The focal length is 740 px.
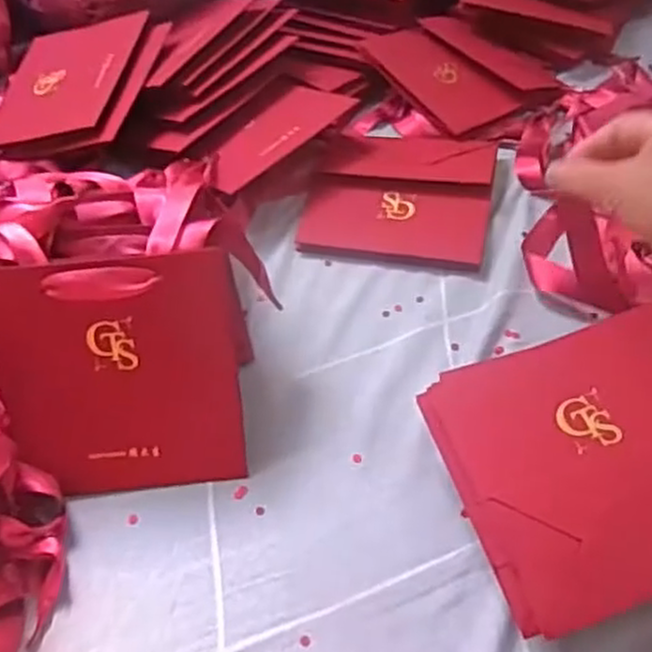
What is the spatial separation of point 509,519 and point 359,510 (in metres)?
0.099

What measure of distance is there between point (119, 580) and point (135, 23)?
495 millimetres

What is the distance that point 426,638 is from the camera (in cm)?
38.2

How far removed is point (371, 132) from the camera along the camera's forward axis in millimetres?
667

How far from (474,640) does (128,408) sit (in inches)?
9.10

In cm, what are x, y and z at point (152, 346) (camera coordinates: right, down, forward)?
(-10.1, 1.2, 42.8)

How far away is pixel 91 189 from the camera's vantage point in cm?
48.7

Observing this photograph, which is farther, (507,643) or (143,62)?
(143,62)

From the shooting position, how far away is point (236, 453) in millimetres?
445

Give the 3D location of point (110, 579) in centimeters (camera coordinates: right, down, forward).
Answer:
(-12.1, 14.2, 41.3)

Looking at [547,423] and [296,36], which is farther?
[296,36]

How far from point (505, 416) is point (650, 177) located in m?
0.153

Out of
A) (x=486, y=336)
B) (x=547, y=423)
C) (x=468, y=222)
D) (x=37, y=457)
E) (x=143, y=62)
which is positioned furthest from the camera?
(x=143, y=62)

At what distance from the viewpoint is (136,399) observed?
17.17 inches

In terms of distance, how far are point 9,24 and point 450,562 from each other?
68.3 centimetres

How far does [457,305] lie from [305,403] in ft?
0.431

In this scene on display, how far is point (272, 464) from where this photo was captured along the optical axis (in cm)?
45.3

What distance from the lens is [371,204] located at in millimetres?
588

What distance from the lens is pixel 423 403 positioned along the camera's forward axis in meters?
0.419

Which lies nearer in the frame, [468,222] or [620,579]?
[620,579]

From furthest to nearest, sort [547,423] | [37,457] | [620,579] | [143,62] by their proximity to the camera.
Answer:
[143,62]
[37,457]
[547,423]
[620,579]

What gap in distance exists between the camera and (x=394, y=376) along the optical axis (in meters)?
0.489

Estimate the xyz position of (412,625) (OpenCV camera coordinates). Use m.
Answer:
(0.045, 0.157, 0.387)
